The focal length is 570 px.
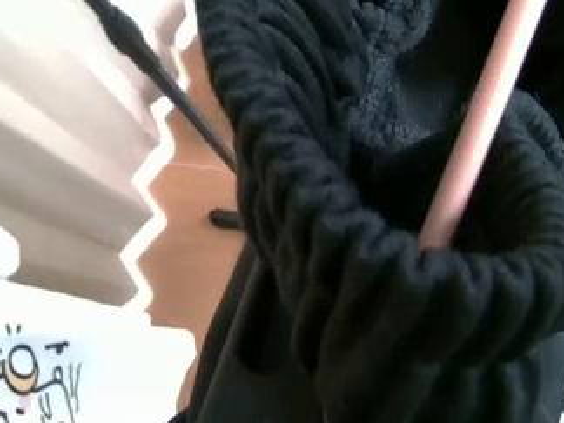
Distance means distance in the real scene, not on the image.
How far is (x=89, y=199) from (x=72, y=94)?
242mm

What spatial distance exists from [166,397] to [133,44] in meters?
0.505

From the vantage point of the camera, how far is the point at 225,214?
1.400 meters

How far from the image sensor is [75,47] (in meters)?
1.099

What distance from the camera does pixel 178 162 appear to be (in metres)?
1.517

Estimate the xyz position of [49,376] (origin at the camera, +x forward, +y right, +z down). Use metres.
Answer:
(0.621, -0.257, 0.183)

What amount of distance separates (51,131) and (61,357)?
57.6cm

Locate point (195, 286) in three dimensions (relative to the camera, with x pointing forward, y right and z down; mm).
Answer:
(1384, -212, 184)

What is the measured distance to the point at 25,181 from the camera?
1057 millimetres

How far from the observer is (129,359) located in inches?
30.17

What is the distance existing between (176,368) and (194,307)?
49.0cm

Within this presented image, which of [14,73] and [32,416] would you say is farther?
[14,73]

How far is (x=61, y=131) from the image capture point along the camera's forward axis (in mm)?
1109

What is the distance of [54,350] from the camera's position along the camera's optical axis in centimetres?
63.4

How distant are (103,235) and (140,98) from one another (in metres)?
0.335

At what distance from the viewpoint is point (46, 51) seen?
102.2 cm

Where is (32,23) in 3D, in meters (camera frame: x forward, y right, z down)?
(0.980, -0.428, -0.322)

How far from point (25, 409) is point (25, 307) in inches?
4.26

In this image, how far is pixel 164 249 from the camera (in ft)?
4.735
